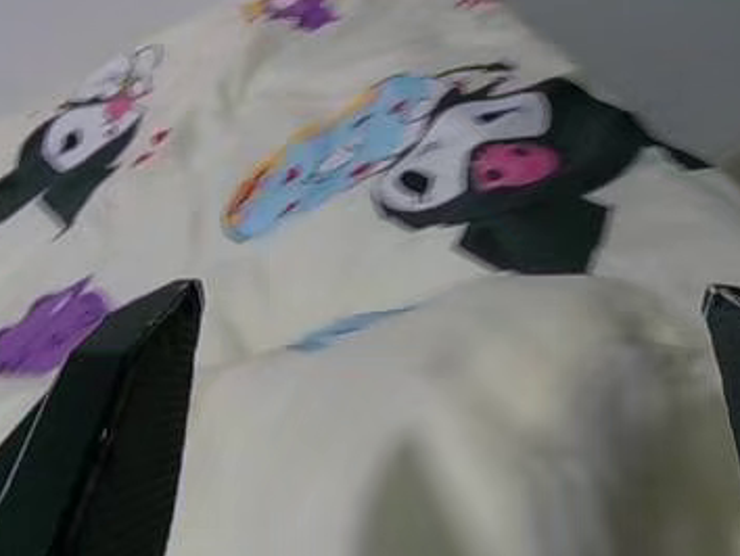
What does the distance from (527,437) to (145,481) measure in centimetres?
9.6

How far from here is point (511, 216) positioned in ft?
1.419

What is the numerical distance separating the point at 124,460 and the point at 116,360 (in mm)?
11

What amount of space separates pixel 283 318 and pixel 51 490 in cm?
37.7

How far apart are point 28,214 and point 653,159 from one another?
684mm

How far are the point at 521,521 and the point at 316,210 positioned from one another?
1.328 feet

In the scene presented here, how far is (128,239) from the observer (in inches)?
28.52

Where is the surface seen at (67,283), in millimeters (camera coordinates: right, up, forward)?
(-250, -3, 708)

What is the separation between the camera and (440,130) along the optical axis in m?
0.557

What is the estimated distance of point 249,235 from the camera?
0.579m

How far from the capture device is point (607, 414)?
0.587ft

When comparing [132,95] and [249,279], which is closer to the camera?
[249,279]

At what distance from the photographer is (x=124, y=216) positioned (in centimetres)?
77.8

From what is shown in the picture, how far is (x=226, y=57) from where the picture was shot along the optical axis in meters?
0.873

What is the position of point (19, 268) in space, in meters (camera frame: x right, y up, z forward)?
(-0.335, 0.010, 0.819)

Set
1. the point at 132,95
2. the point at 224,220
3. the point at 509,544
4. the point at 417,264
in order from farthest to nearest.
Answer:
the point at 132,95 → the point at 224,220 → the point at 417,264 → the point at 509,544

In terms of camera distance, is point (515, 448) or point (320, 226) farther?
point (320, 226)

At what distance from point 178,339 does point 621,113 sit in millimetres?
428

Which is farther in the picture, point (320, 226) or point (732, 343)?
point (320, 226)

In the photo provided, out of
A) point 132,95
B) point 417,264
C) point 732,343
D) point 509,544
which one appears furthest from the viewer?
point 132,95

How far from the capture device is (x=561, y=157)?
465mm

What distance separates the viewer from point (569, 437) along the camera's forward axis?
0.171 meters

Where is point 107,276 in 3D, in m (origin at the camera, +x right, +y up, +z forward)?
(-0.207, 0.002, 0.675)
